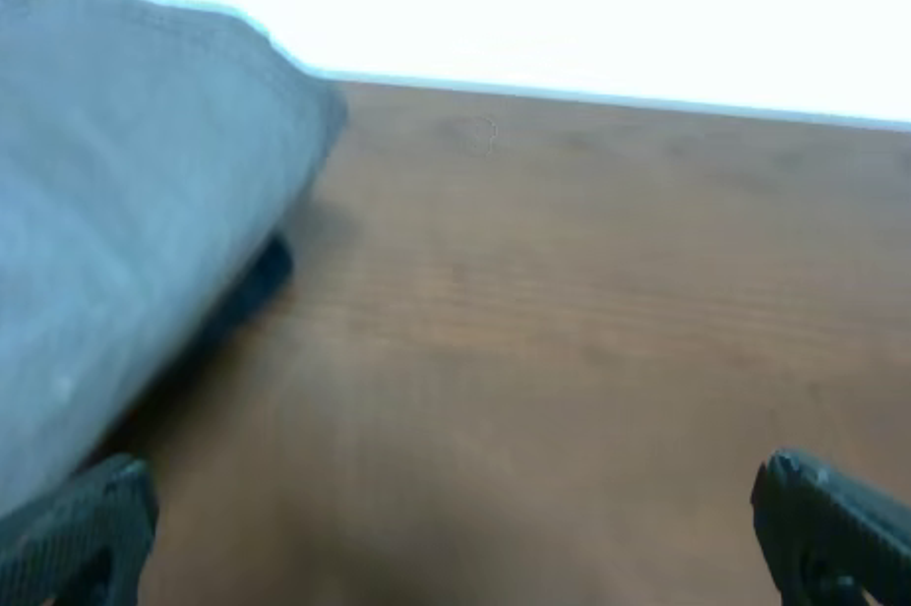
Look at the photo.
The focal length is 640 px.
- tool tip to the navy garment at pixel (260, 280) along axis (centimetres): 24
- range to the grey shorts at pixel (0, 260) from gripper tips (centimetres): 16
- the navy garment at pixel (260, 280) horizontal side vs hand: left
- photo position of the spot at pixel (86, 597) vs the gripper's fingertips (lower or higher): lower
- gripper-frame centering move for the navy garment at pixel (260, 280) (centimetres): 11 left, then 9 down
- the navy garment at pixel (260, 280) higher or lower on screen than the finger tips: higher
